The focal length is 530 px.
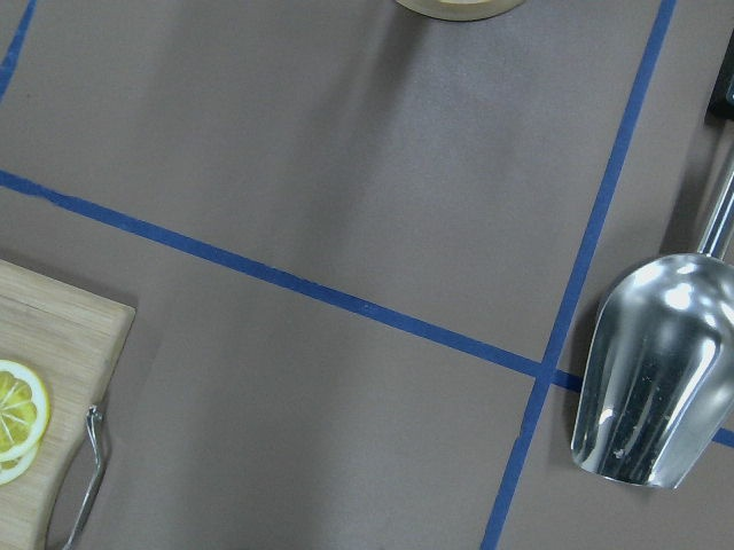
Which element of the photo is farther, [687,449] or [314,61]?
[314,61]

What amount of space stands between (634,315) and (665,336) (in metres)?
0.021

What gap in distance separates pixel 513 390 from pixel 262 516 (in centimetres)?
17.8

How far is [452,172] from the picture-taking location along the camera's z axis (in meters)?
0.348

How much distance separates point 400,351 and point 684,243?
0.199m

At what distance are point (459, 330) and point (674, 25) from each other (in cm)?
25.3

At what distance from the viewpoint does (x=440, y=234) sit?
345mm

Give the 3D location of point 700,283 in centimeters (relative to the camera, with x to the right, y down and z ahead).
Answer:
(19.0, 0.6, 30.4)

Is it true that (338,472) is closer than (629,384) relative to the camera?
No

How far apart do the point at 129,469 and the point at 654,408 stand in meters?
0.323

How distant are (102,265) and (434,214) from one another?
0.216 m

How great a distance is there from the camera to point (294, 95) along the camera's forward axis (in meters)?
0.350

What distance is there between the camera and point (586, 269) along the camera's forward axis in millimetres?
345

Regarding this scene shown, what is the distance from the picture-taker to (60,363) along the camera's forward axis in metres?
0.320

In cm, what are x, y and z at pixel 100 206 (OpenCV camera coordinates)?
(-17.4, -4.3, 34.3)

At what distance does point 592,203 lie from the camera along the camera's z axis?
34.8 centimetres

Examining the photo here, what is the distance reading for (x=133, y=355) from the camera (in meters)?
0.338

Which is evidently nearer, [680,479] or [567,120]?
[680,479]

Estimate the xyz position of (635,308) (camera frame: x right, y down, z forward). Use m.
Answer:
(0.157, 0.021, 0.312)

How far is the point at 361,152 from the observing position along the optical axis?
348 millimetres

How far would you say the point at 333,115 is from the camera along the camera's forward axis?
0.349 m
